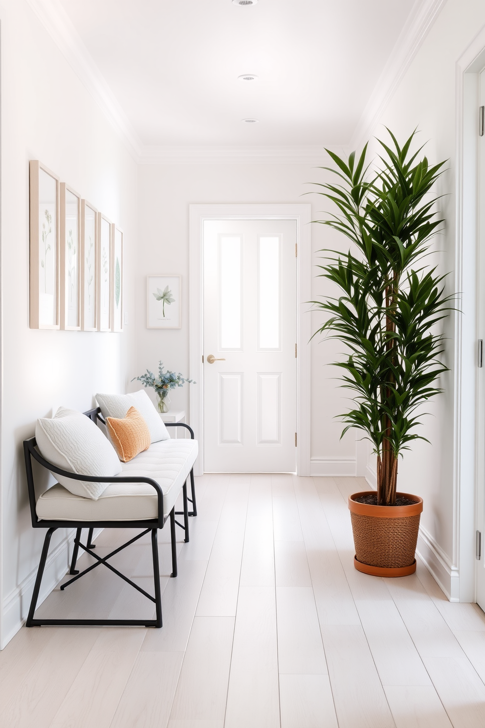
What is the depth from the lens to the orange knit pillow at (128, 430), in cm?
318.8
